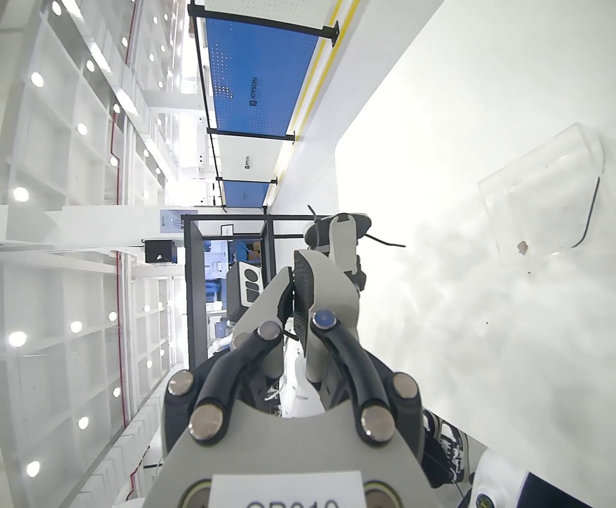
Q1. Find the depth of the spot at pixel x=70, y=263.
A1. 113.8 in

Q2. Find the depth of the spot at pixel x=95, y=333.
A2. 131.8 in

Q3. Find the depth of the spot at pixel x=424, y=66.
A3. 13.1 in

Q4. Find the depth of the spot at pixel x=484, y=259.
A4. 10.6 in

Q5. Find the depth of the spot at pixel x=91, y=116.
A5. 123.3 in

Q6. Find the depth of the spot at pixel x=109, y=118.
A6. 139.4 in

